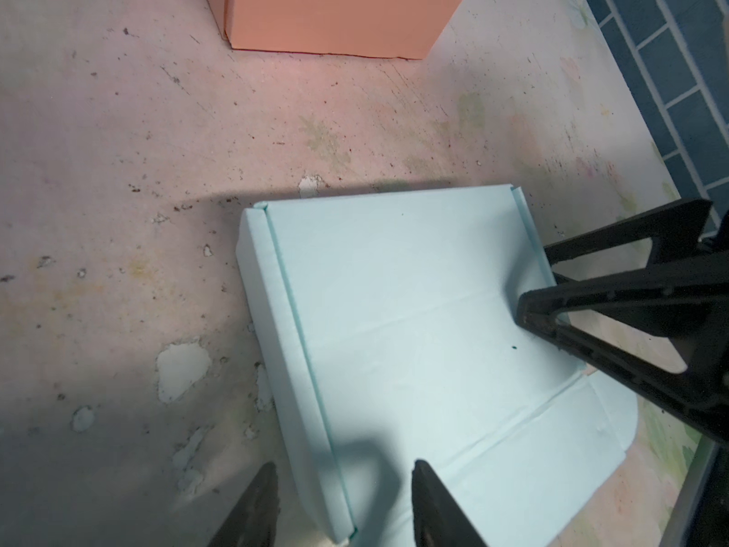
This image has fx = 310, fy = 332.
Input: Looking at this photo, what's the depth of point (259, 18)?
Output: about 0.157 m
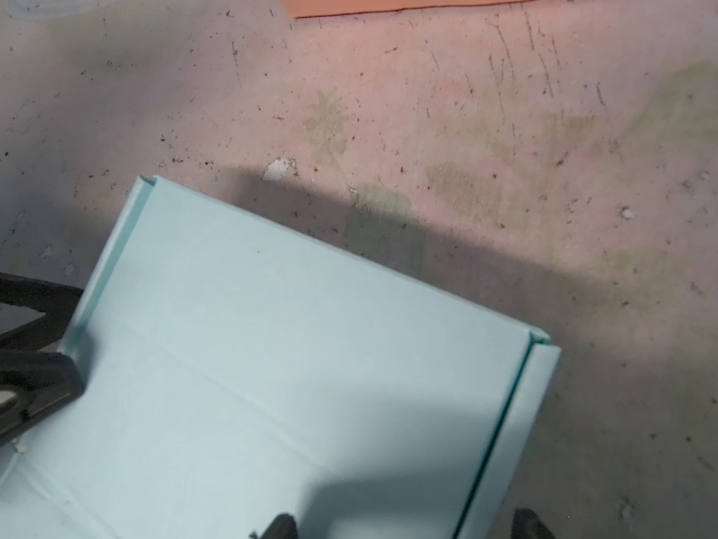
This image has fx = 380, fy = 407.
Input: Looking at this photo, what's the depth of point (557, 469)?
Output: about 0.112 m
